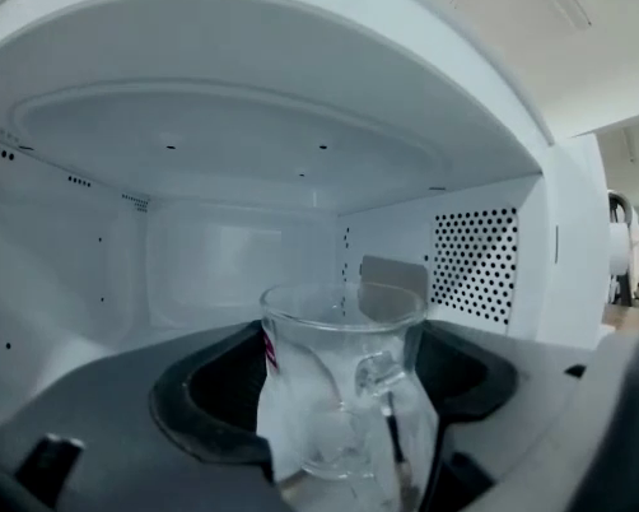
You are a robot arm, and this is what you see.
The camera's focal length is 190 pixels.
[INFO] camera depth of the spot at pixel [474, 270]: 9.8 cm
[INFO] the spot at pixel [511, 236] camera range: 7.3 cm
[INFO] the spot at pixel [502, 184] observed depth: 7.4 cm
